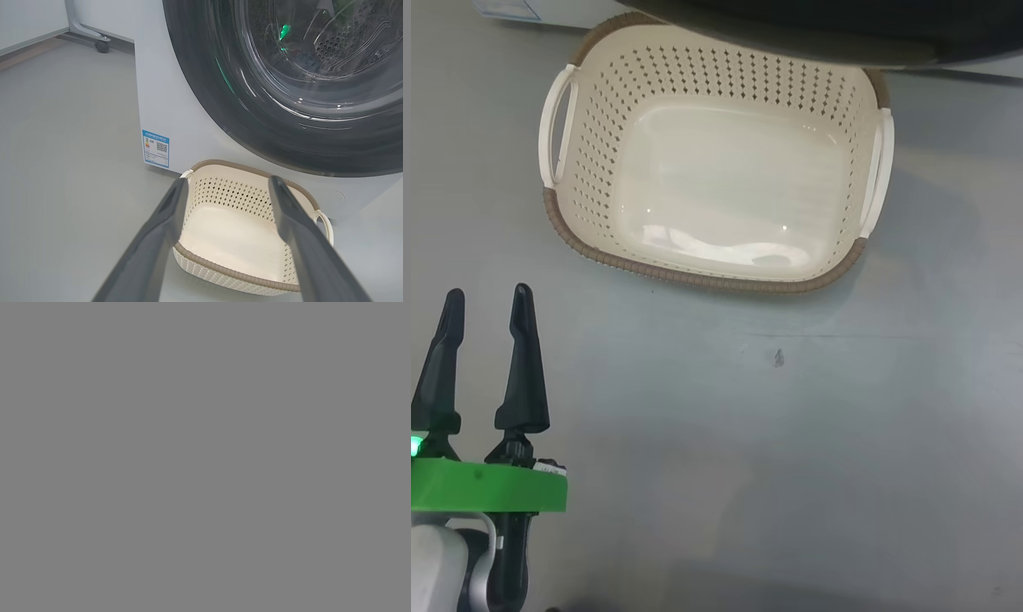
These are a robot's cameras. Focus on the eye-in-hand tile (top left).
From the image, the width of the blue sticker at column 155, row 148 is estimated at 60 mm.
